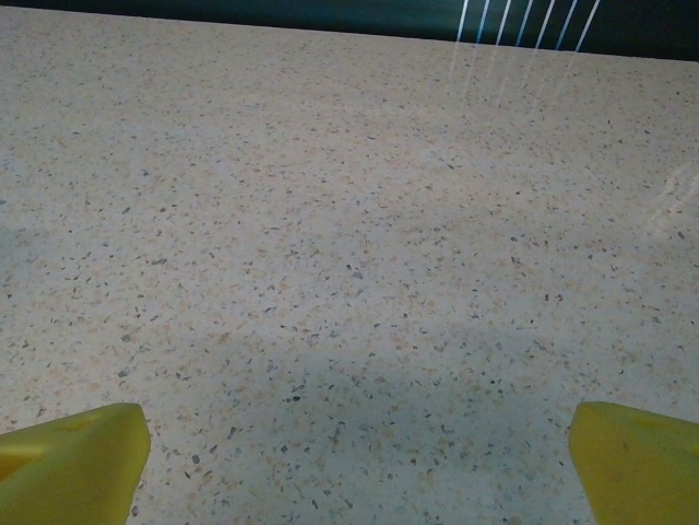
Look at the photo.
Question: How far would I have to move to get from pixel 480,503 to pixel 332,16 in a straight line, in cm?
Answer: 40.6 centimetres.

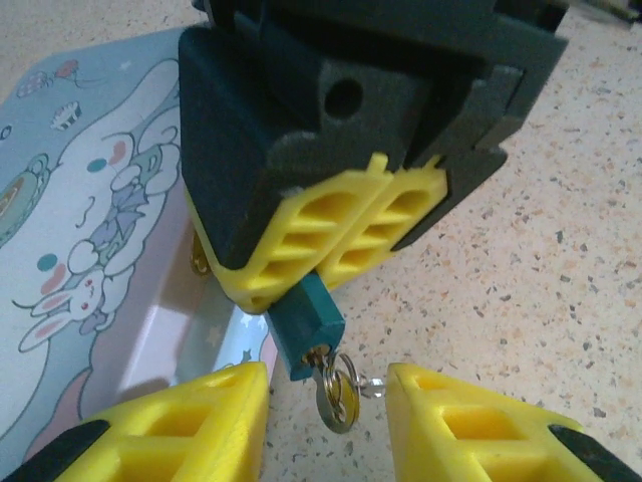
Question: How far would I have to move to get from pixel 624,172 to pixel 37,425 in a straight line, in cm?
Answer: 21.7 centimetres.

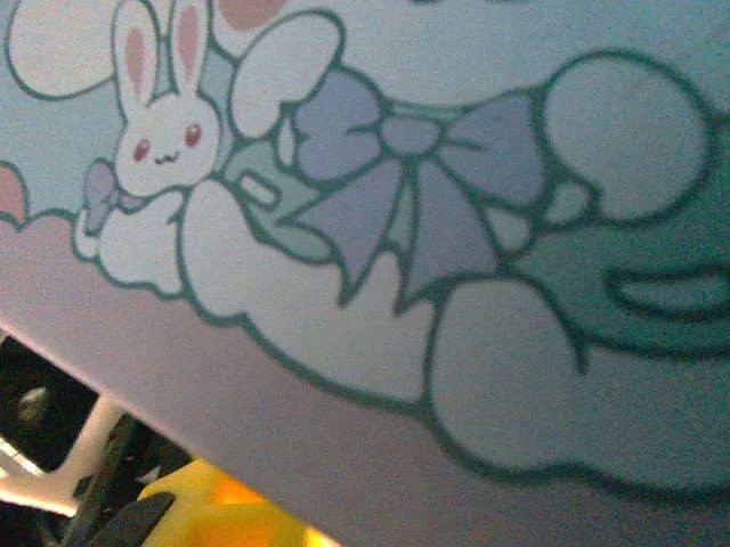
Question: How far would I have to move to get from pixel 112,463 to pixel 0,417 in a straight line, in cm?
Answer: 4.2 centimetres.

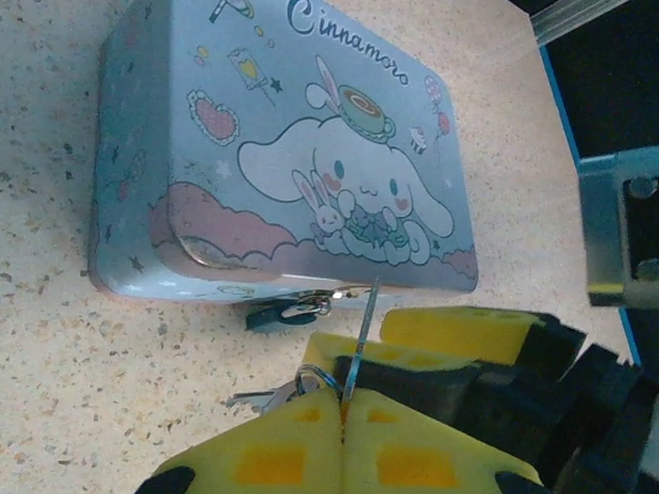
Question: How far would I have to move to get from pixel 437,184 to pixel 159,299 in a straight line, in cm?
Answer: 14.4 centimetres.

